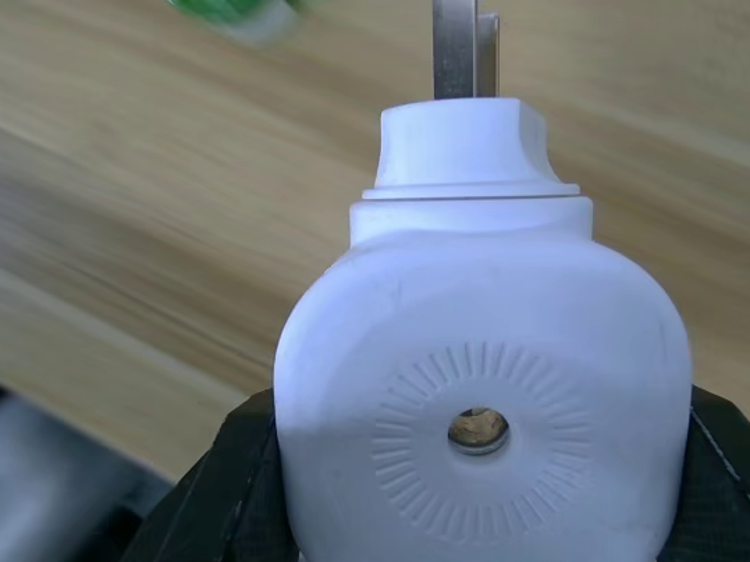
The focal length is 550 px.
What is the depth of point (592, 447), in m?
0.072
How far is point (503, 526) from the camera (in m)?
0.077
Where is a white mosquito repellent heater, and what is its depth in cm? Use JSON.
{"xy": [483, 372], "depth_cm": 7.0}
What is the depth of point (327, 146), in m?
0.200
